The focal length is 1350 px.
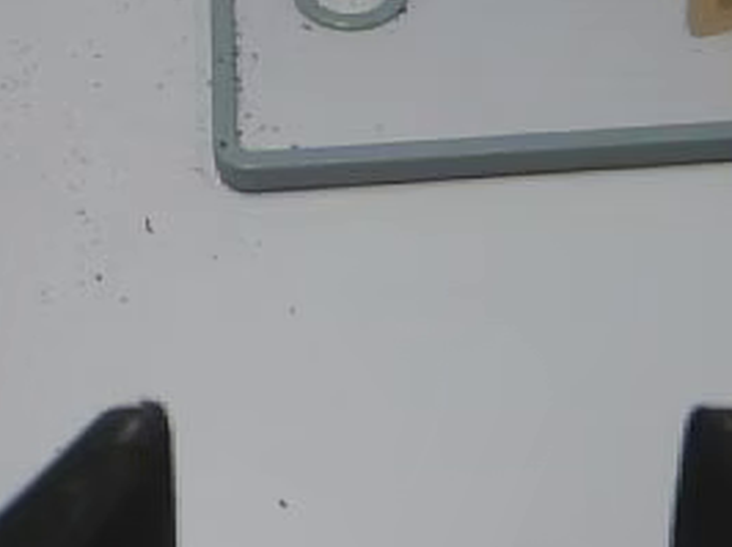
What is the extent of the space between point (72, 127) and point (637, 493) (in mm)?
209

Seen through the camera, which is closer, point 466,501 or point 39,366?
point 466,501

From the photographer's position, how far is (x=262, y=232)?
0.408 meters

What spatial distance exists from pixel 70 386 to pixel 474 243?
0.123 meters

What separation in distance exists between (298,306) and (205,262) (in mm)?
32

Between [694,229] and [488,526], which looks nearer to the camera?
[488,526]

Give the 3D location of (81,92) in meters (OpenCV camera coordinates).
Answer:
(-0.093, -0.060, 0.441)

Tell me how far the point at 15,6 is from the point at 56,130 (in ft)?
0.196

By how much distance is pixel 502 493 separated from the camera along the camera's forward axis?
36.0 cm

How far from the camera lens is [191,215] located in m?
0.413

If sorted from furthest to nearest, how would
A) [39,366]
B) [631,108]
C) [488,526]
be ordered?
[631,108], [39,366], [488,526]

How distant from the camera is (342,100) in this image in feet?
1.416

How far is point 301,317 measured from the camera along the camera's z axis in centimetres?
39.1

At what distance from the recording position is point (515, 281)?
396mm

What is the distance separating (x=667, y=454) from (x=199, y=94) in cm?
18.7

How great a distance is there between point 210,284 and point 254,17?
0.105 m

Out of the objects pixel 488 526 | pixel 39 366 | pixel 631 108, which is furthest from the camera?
pixel 631 108

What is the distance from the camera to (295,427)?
372 mm

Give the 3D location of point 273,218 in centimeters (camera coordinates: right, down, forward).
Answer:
(-2.8, -1.7, 41.1)

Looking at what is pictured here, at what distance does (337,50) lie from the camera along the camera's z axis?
0.443m

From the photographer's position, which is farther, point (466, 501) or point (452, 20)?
point (452, 20)

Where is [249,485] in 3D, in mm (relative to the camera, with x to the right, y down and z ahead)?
(-31, 55, 364)

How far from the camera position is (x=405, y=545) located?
35.3cm
